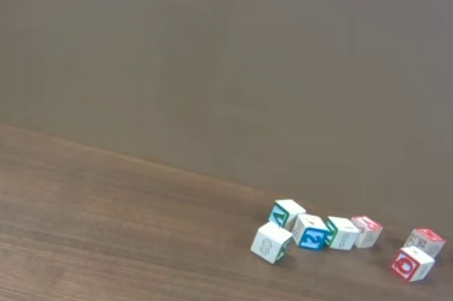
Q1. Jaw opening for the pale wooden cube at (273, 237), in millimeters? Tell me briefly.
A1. The width of the pale wooden cube at (273, 237) is 35 mm.

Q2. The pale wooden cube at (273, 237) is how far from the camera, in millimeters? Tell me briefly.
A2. Measured from the camera, the pale wooden cube at (273, 237) is 463 mm away.

